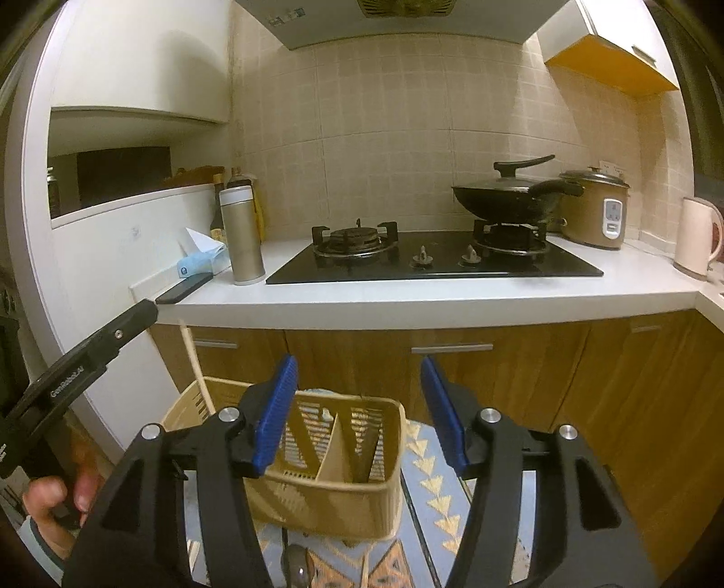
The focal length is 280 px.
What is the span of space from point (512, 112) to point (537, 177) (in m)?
0.254

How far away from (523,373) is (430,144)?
0.760m

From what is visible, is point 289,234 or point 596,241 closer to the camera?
point 596,241

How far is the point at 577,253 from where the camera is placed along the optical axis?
0.587m

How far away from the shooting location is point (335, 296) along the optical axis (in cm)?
45.3

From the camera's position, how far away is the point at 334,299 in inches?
17.38

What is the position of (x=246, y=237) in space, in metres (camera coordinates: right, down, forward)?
(-0.228, -0.116, 0.521)

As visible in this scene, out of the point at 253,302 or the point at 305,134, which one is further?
the point at 305,134

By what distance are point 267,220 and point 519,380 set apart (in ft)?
3.192

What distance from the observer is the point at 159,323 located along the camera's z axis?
0.528 m

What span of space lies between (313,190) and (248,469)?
98.3cm

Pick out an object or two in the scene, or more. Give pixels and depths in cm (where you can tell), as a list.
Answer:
- beige utensil basket (325,493): 13.5 cm
- spoon (296,567)
- patterned rug (434,479): 24.3 cm

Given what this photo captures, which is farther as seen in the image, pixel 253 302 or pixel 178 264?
pixel 178 264

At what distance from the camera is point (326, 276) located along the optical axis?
21.14 inches

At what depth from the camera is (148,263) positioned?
553 millimetres

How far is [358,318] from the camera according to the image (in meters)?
0.439

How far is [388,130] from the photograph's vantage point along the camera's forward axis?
82.5cm

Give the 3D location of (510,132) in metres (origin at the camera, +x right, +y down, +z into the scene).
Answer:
(0.529, -0.572, 0.753)
